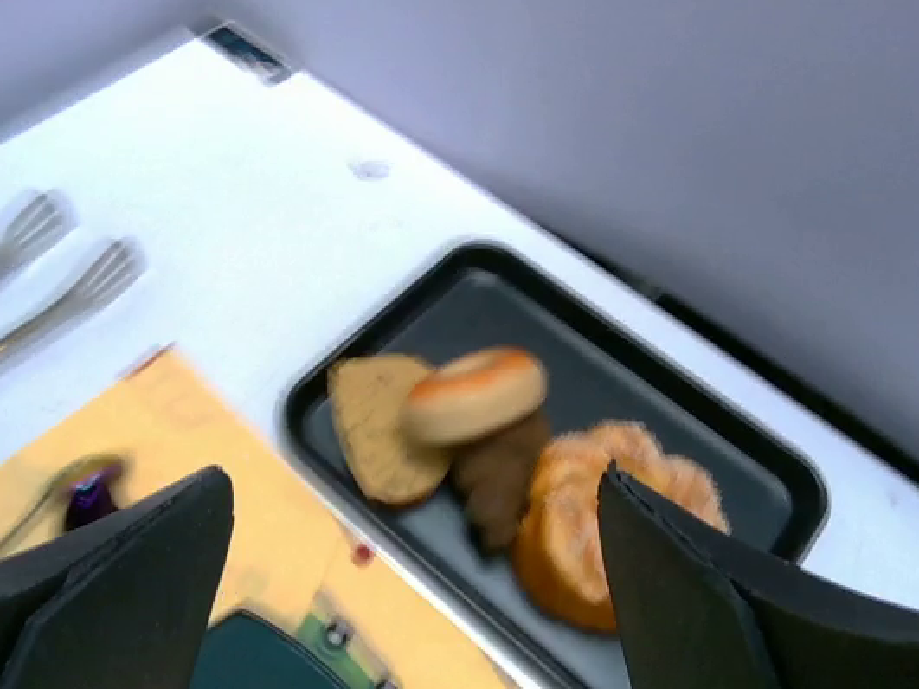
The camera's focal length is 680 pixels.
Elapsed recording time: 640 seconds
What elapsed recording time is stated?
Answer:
The stated elapsed recording time is 640 seconds.
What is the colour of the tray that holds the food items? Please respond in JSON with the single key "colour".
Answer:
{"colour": "black"}
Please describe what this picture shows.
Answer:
The picture shows a dark tray holding several bread-like and brown food items on a white surface, with forks and an orange-yellow mat nearby and dark gripper fingers in the foreground.
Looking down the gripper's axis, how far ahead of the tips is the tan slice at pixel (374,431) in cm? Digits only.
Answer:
20.4
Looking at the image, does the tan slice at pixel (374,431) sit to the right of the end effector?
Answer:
no
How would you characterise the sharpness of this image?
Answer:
Somewhat blurry and soft.
